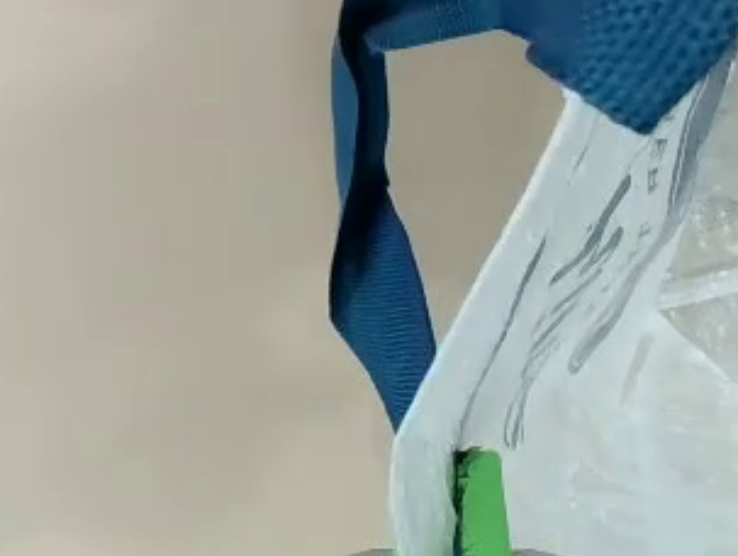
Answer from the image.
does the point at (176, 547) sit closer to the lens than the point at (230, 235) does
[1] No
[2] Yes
[1] No
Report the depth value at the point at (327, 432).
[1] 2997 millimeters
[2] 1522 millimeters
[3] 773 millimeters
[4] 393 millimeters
[4] 393 millimeters
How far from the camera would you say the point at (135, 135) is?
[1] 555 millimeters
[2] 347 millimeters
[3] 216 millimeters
[2] 347 millimeters
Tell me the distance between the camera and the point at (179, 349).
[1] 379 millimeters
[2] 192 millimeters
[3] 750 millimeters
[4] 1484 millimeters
[1] 379 millimeters
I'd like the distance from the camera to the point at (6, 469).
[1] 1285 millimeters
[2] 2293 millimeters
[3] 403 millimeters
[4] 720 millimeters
[3] 403 millimeters
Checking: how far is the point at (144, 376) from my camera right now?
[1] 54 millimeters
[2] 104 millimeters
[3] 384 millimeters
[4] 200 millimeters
[3] 384 millimeters
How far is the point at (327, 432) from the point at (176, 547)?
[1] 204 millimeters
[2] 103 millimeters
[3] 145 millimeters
[2] 103 millimeters
